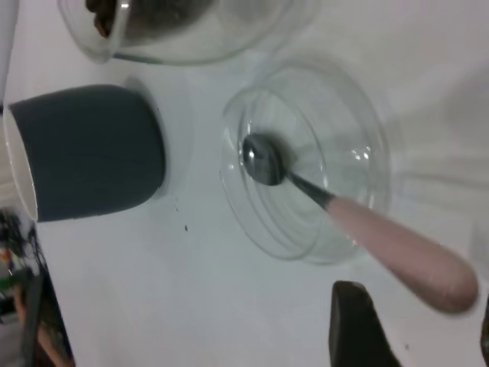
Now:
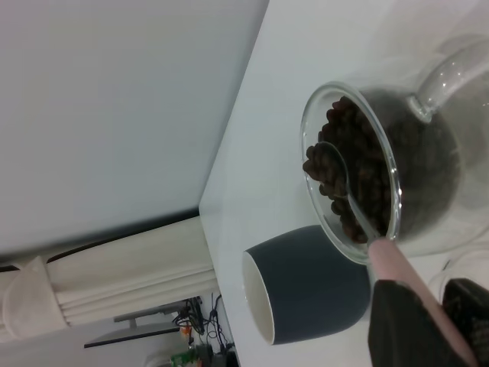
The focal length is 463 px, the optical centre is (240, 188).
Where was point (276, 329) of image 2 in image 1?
[39, 204]
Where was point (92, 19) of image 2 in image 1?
out of view
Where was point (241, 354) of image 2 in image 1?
[51, 267]
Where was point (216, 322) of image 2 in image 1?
[34, 241]
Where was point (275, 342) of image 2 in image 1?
[42, 218]
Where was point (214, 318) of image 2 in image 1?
[32, 238]
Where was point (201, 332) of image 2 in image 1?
[20, 255]
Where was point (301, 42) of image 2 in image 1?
out of view
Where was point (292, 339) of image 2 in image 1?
[64, 216]
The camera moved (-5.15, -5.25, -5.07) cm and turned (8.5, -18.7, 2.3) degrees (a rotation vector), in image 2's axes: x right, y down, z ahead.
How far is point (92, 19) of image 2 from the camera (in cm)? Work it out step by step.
Same point in image 1: out of view, so can't triangulate
Depth ≈ 43.9 cm
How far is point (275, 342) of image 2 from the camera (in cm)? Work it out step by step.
Same point in image 1: (42, 218)
Lens distortion: small
Without the rotation = (42, 218) rotated by (-8.5, 18.7, -2.3) degrees = (204, 288)
Shift in x = 204 - 275 = -71 px
Pixels from centre = 204 - 240 = -36 px
Depth = (focal length × move right - pixels from centre × move ahead) / shift = (463 × (-5.15) - (-36) × (-5.07)) / (-71) = (-2384.45 - 182.52) / (-71) = -2566.97 / (-71) = 36.2 cm
